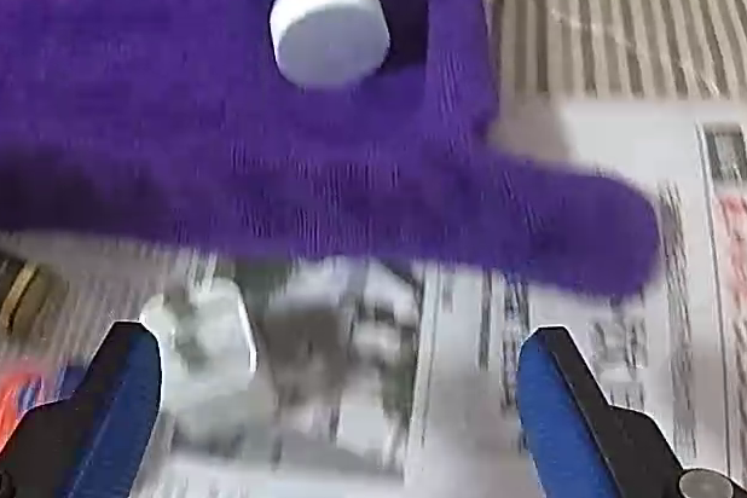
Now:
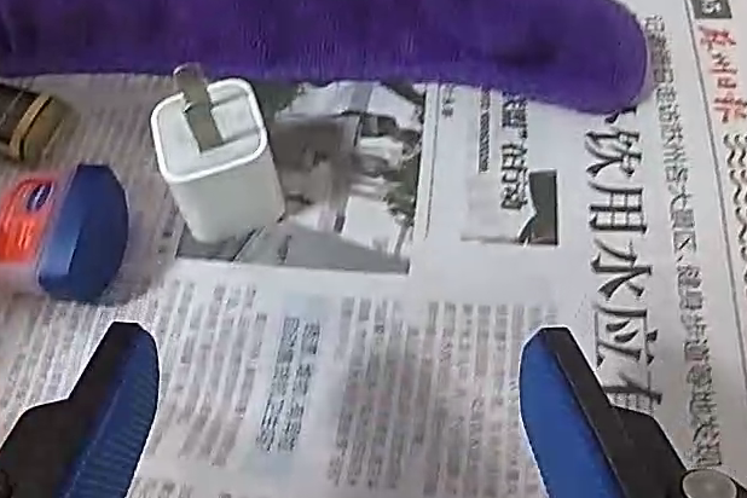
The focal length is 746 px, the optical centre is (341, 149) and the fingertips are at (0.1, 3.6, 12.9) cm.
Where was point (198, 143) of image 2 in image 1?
[186, 358]
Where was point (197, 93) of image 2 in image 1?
[185, 306]
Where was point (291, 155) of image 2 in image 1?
[284, 347]
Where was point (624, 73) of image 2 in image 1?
[632, 260]
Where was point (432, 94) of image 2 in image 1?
[431, 279]
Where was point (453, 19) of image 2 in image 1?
[454, 207]
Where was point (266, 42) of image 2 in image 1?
[258, 218]
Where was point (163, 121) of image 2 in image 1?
[153, 326]
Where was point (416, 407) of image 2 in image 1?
out of view
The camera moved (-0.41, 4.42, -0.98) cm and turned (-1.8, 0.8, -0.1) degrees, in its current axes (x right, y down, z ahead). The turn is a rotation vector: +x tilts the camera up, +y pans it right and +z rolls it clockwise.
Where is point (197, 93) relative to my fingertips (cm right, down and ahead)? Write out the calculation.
In image 1: (185, 306)
Lens distortion: small
Corrected for the turn = (185, 306) rotated by (1.8, -0.8, 0.1) degrees = (175, 282)
Parallax in y = 282 - 93 = 189 px
Pixels from centre = 282 - 149 = 133 px
Depth = (focal length · move down - pixels from centre · move ahead) / parallax = (746 · 4.42 - 133 · (-0.98)) / 189 = (3297.32 - (-130.34)) / 189 = 3427.66 / 189 = 18.1 cm
Right of the camera = (x - centre x) · depth / focal length = (197 - 341) · 18.1 / 746 = -3.5 cm
Down from the camera = (y - centre y) · depth / focal length = (93 - 149) · 18.1 / 746 = -1.4 cm
Offset = (right, down, depth) - fingertips = (-3.5, -1.4, 18.1) - (0.1, 3.6, 12.9) = (-3.6, -5.0, 5.2) cm
Between the fingers? no
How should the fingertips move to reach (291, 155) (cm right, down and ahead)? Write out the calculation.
In image 1: (284, 347)
Lens distortion: small
Corrected for the turn = (284, 347) rotated by (1.8, -0.8, 0.1) degrees = (274, 322)
Parallax in y = 322 - 155 = 167 px
Pixels from centre = 322 - 149 = 173 px
Depth = (focal length · move down - pixels from centre · move ahead) / parallax = (746 · 4.42 - 173 · (-0.98)) / 167 = (3297.32 - (-169.54)) / 167 = 3466.86 / 167 = 20.8 cm
Right of the camera = (x - centre x) · depth / focal length = (291 - 341) · 20.8 / 746 = -1.4 cm
Down from the camera = (y - centre y) · depth / focal length = (155 - 149) · 20.8 / 746 = 0.2 cm
Offset = (right, down, depth) - fingertips = (-1.4, 0.2, 20.8) - (0.1, 3.6, 12.9) = (-1.5, -3.4, 7.9) cm
Between the fingers? no
